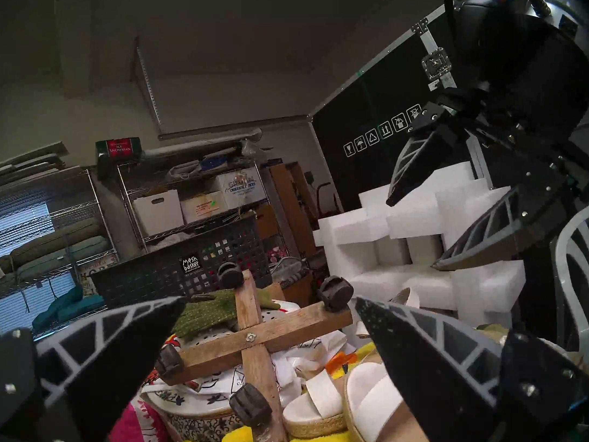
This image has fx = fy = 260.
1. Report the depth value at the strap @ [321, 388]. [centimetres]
The depth is 30.8 cm.
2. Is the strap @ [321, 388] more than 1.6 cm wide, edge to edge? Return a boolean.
True
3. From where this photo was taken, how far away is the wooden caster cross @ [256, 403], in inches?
Maybe 11.4 in.
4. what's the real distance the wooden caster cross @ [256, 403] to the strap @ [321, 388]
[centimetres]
About 8.2 cm.
